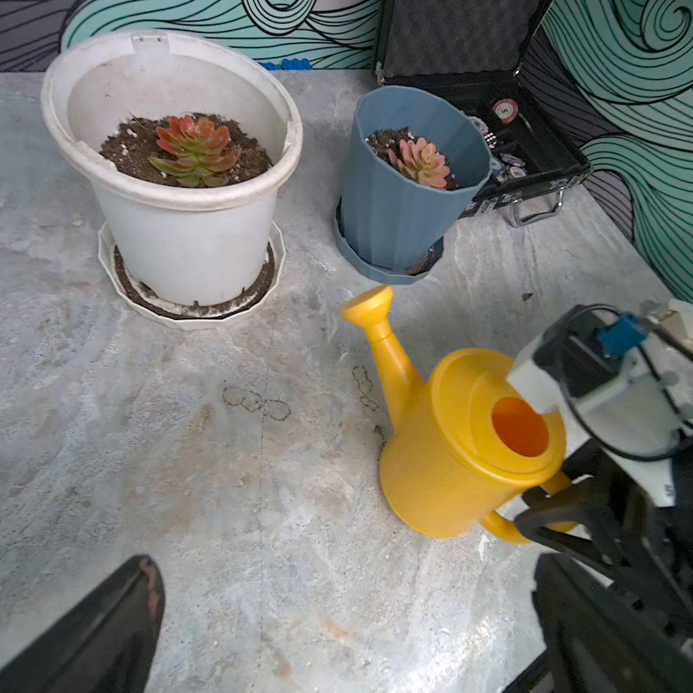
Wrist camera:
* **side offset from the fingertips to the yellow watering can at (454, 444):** 65 mm to the right
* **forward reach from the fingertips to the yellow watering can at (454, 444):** 125 mm
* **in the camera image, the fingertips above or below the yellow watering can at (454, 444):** below
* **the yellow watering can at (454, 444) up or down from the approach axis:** down
